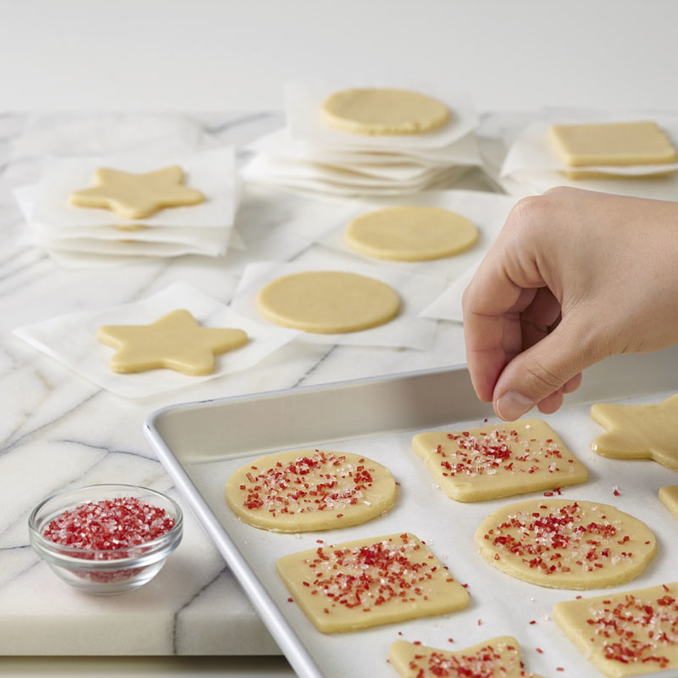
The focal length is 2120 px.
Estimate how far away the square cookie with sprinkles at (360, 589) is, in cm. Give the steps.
Edges: (276, 563), (469, 604)
Physical size ≈ 8.0 cm
Size in pixels = √((469 - 276)² + (604 - 563)²) = 197 px
Distance = focal length · physical size / size in pixels = 2120 · 8.0 / 197 = 86.1 cm
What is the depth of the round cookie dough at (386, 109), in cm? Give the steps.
Edges: (321, 111), (450, 111)
Physical size ≈ 7.7 cm
Size in pixels = 450 - 321 = 129 px
Distance = focal length · physical size / size in pixels = 2120 · 7.7 / 129 = 126.5 cm
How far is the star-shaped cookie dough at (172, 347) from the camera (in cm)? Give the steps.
Edges: (96, 334), (249, 340)
Physical size ≈ 7.5 cm
Size in pixels = √((249 - 96)² + (340 - 334)²) = 153 px
Distance = focal length · physical size / size in pixels = 2120 · 7.5 / 153 = 103.9 cm
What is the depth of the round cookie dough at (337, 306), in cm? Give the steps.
Edges: (256, 302), (401, 303)
Physical size ≈ 7.5 cm
Size in pixels = √((401 - 256)² + (303 - 302)²) = 145 px
Distance = focal length · physical size / size in pixels = 2120 · 7.5 / 145 = 109.7 cm
